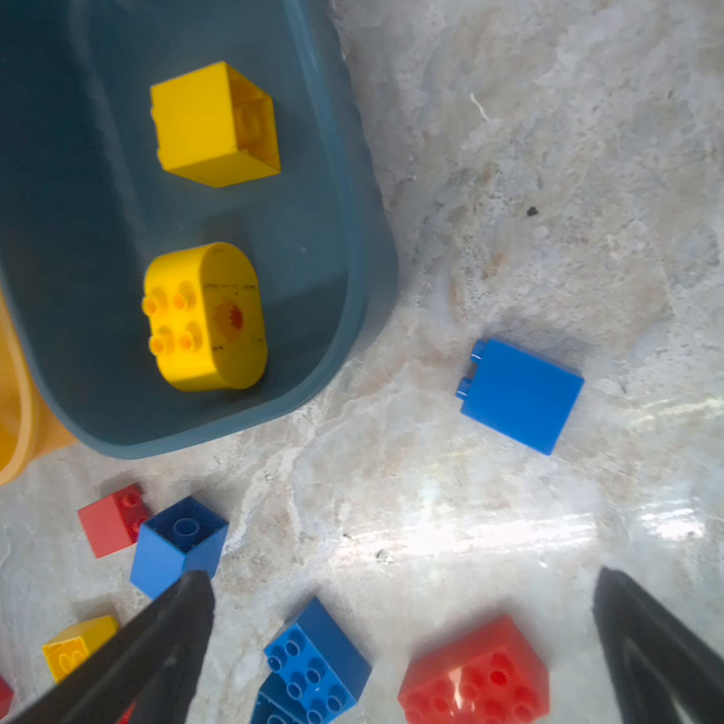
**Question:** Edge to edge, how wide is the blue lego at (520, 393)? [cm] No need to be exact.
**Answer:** 4 centimeters.

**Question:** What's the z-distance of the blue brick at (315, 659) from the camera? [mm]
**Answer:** 206 millimeters.

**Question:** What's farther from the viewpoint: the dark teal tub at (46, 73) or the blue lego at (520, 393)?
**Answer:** The dark teal tub.

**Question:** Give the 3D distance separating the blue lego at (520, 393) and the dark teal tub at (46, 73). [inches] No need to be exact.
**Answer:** 11 inches.

